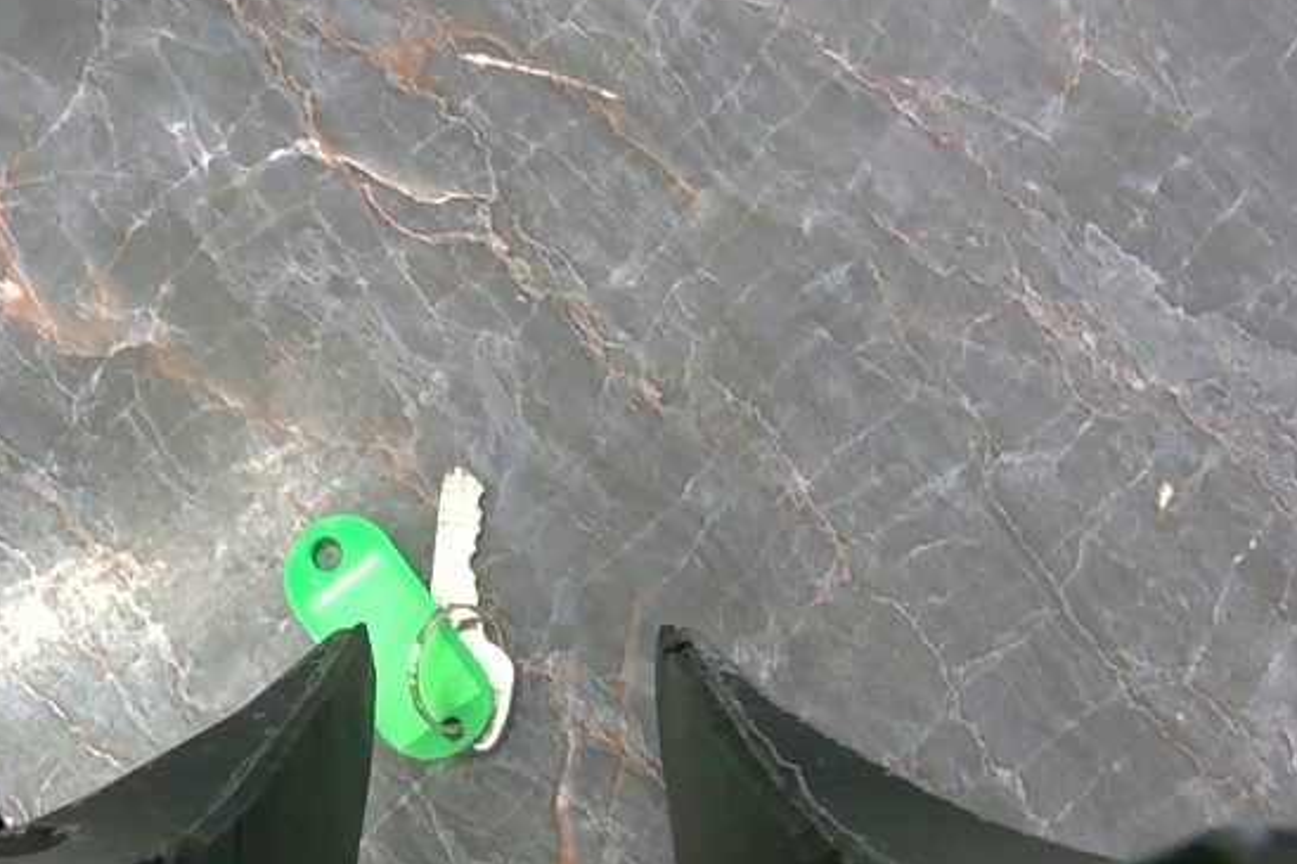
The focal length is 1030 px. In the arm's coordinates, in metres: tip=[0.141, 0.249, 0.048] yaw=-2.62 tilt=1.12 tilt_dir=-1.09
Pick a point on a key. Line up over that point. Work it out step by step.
Key: at (457, 529)
Spot straight below the gripper: (497, 672)
Offset right in the picture ~ -0.007 m
Offset up in the picture ~ 0.027 m
Picture right, in the arm's axes = (cos(yaw), sin(yaw)) = (cos(-2.62), sin(-2.62)) = (-0.867, -0.498)
Picture up, in the arm's axes = (-sin(yaw), cos(yaw)) = (0.498, -0.867)
Move = offset right * picture right + offset up * picture up = -0.007 * (-0.867, -0.498) + 0.027 * (0.498, -0.867) = (0.020, -0.020) m
Target = tip + move = (0.141, 0.249) + (0.020, -0.020) = (0.161, 0.229) m
Length of the move = sqrt(0.020**2 + (-0.020)**2) = 0.028 m
Already lined up (within 0.02 m)? 0.028 >= 0.02, so no
